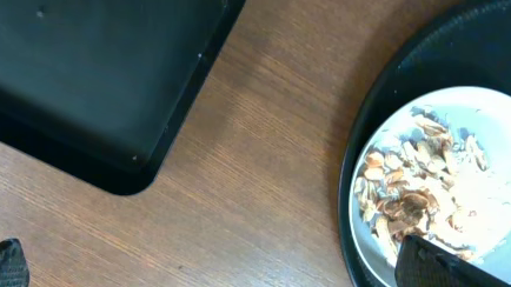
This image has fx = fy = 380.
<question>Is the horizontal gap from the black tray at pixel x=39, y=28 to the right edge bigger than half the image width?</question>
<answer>yes</answer>
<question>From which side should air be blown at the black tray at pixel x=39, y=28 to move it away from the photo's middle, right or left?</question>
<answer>right</answer>
